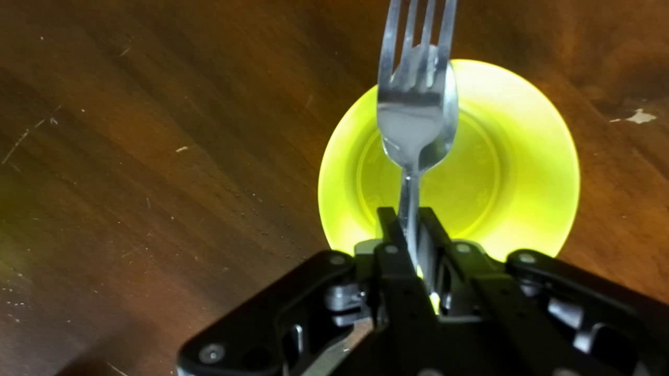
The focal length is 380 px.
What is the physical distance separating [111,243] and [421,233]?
7.74 inches

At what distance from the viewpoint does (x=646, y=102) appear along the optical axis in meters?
0.213

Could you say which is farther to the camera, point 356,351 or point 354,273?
point 354,273

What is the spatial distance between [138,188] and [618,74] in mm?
283

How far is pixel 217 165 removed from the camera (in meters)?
0.229

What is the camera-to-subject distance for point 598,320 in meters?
0.100

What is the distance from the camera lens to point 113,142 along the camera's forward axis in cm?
22.8

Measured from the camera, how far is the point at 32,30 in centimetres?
21.6

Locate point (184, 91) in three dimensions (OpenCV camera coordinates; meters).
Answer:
(-0.088, -0.057, 0.220)

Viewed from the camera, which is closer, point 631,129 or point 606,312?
point 606,312

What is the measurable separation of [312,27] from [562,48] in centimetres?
13.7

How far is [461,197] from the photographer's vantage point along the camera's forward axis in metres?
0.226

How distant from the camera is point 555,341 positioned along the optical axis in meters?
0.077

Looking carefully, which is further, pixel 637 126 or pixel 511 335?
pixel 637 126

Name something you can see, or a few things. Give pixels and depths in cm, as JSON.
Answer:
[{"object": "silver fork", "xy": [411, 118], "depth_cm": 16.2}, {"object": "silver spoon", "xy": [443, 143], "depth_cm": 16.7}, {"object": "yellow bowl", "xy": [548, 162], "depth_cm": 18.8}]

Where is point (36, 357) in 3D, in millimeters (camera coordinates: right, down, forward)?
(-204, 114, 261)

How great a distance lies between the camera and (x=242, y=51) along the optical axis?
0.704ft

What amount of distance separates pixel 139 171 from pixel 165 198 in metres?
0.022
